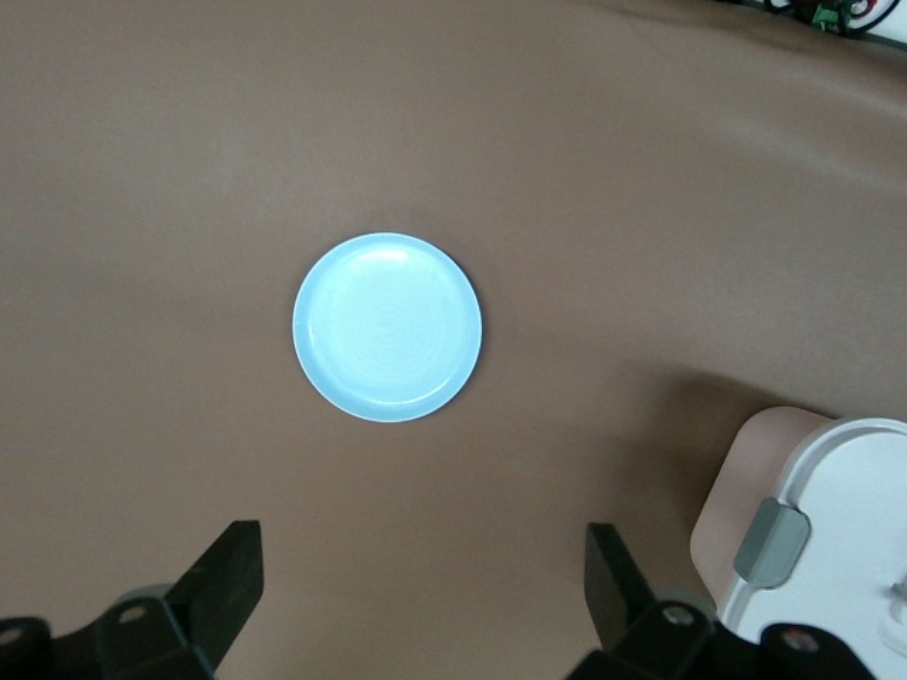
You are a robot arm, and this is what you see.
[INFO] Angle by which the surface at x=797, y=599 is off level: 2 degrees
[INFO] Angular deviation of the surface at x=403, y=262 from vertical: 83 degrees
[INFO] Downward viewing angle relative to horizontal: 83 degrees
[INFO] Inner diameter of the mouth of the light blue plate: 6.7 in
